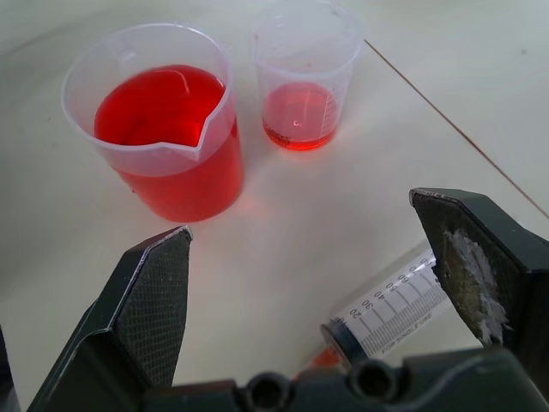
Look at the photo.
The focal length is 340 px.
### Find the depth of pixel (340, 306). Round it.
22 centimeters

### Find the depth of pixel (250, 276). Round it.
23 centimeters

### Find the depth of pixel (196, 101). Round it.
22 centimeters

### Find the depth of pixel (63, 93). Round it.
17 centimeters

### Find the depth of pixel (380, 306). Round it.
21 centimeters

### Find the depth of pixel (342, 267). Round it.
24 centimeters

